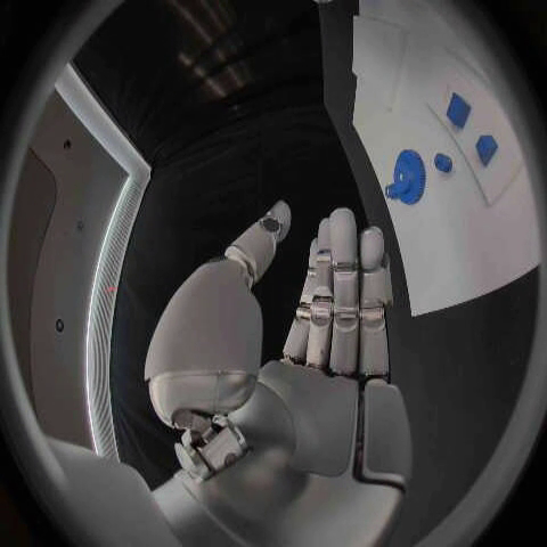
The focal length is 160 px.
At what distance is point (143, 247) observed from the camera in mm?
1038

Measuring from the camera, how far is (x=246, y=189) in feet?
2.904

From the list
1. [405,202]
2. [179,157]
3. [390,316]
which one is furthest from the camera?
[179,157]

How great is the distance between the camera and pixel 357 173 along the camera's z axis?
38.5 centimetres

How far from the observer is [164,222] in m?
1.038

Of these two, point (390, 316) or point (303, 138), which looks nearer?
point (390, 316)

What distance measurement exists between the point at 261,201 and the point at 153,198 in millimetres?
1224

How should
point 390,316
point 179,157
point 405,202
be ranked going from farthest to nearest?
point 179,157 > point 390,316 > point 405,202

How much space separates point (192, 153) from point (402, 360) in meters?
1.719

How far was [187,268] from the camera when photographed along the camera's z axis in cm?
88.5

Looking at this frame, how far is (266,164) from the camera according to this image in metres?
0.868

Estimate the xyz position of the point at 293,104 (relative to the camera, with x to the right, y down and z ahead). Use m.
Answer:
(0.130, -1.039, 0.903)

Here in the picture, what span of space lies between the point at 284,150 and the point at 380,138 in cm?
78.5

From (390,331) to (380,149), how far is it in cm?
30.2

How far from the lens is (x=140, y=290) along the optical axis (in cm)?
93.2

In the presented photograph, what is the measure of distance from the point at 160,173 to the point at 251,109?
1104 mm

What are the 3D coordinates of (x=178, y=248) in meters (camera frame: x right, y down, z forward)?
(-0.687, -0.136, 0.940)

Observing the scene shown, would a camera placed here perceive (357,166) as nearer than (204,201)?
Yes

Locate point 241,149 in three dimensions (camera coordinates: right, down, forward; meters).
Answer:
(-0.256, -0.712, 0.955)

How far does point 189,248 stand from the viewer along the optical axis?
0.916m

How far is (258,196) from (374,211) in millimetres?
678

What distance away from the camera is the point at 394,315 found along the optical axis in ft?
0.851
